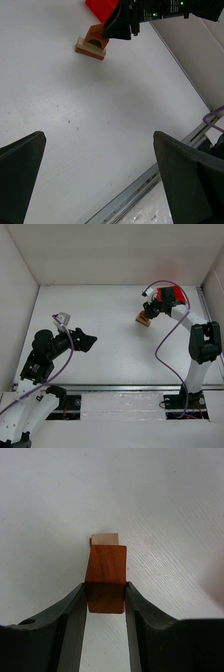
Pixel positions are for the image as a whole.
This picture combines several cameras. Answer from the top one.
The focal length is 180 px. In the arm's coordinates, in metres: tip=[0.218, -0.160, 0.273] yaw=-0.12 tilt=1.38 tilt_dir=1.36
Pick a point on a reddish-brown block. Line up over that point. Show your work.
Reddish-brown block: pixel (95, 37)
Going straight down, the gripper lands at: (43, 177)
Gap right in the picture ≈ 0.073 m
Gap up in the picture ≈ 0.363 m
Picture right, in the arm's axes = (cos(yaw), sin(yaw)) = (cos(-0.12), sin(-0.12)) = (0.993, -0.120)
Picture up, in the arm's axes = (-sin(yaw), cos(yaw)) = (0.120, 0.993)
Move = gap right × picture right + gap up × picture up = 0.073 × (0.993, -0.120) + 0.363 × (0.120, 0.993) = (0.116, 0.352) m
Goal = tip + move = (0.218, -0.160) + (0.116, 0.352) = (0.334, 0.192) m
Length of the move = √(0.116² + 0.352²) = 0.371 m
Already lined up (within 0.02 m)? 0.371 ≥ 0.02, so no
